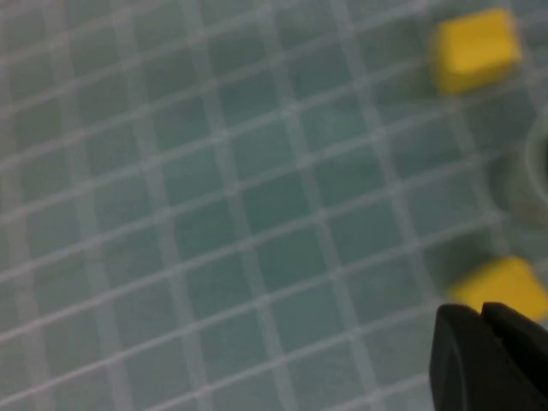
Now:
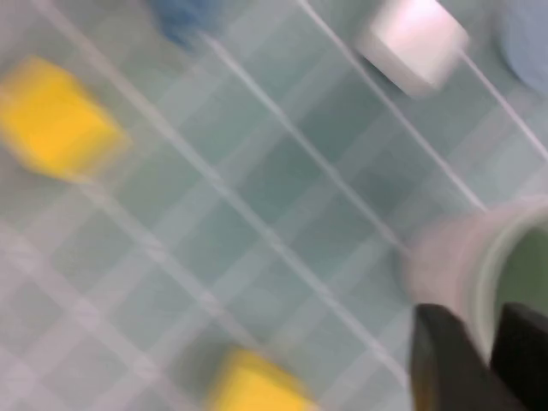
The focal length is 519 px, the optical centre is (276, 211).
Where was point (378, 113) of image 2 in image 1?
out of view
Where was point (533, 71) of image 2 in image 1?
out of view
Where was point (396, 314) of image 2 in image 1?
out of view
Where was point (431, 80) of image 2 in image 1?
out of view
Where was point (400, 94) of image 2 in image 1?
out of view
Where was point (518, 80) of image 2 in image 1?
out of view
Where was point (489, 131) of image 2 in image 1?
out of view
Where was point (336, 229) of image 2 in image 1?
out of view
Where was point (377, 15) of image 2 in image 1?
out of view
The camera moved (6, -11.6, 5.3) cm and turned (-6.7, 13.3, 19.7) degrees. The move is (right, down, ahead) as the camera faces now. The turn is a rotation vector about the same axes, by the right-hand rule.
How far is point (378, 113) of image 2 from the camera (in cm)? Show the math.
Same point in image 1: out of view, so can't triangulate
Estimated depth ≈ 30.7 cm
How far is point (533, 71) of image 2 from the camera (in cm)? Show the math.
Same point in image 1: out of view, so can't triangulate
Estimated depth ≈ 31.5 cm
